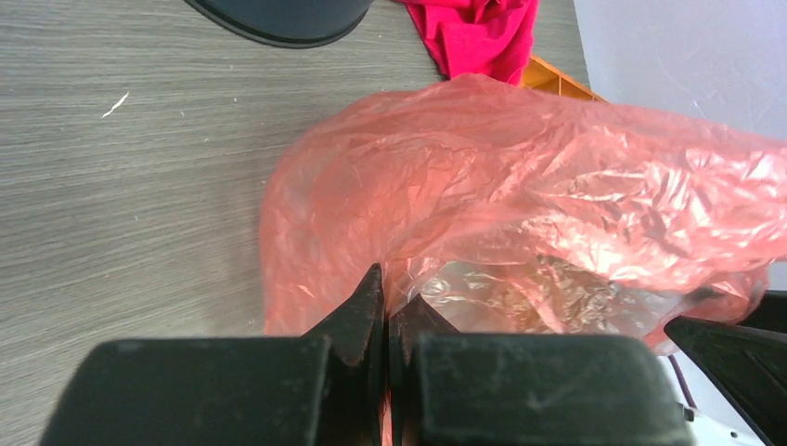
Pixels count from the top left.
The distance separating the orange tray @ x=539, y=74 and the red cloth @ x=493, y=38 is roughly 10.8 cm.
